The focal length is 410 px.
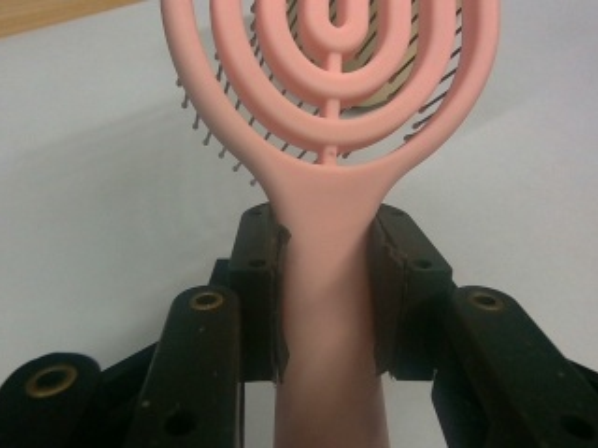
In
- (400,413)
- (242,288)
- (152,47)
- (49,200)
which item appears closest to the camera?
(242,288)

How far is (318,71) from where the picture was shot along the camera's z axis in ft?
0.253

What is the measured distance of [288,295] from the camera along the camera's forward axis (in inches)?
3.13

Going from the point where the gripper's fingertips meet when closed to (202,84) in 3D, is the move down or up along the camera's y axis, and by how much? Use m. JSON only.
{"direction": "up", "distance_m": 0.032}

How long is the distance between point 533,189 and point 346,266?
0.195 meters

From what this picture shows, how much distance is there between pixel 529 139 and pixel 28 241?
0.927 feet

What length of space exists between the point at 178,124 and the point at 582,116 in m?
0.260

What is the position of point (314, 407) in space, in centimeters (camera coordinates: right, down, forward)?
(0.3, 3.4, 7.5)

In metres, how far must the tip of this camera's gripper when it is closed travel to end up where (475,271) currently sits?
0.114

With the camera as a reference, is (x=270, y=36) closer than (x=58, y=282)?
Yes

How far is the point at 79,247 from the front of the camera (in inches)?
7.10

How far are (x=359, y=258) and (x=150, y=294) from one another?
12.0 cm

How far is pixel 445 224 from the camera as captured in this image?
0.687 ft

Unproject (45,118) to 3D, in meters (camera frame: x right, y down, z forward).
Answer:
(-0.144, -0.060, 0.224)

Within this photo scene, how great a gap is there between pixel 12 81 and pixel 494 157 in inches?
11.55

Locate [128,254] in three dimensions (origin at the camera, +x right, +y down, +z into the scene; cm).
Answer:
(-7.8, 1.4, 18.1)

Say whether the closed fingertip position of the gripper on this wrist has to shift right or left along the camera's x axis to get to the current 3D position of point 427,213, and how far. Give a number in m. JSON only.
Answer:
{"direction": "right", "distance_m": 0.061}

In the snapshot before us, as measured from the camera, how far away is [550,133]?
0.853 ft

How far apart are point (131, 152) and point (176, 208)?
0.047 meters

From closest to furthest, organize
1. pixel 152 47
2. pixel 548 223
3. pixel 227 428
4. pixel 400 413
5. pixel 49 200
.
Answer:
1. pixel 227 428
2. pixel 400 413
3. pixel 49 200
4. pixel 548 223
5. pixel 152 47

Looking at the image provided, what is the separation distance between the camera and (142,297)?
0.170m

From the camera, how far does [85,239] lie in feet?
0.601

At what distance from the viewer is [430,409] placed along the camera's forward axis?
157mm

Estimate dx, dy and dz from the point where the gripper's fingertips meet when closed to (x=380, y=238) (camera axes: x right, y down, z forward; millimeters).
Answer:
(10, -5, -37)

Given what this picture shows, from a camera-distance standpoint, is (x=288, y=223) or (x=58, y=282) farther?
(x=58, y=282)

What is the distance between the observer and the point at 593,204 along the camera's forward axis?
0.750ft

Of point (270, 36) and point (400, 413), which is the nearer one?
point (270, 36)
